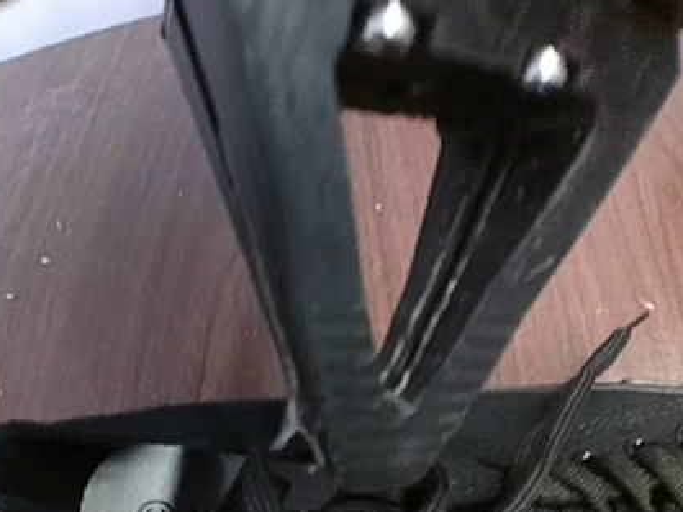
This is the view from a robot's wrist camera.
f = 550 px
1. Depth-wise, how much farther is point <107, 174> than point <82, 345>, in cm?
6.7
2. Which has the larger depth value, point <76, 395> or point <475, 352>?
point <76, 395>
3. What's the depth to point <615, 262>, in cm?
20.5
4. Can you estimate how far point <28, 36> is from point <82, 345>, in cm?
42.0
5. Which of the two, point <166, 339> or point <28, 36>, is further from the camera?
point <28, 36>
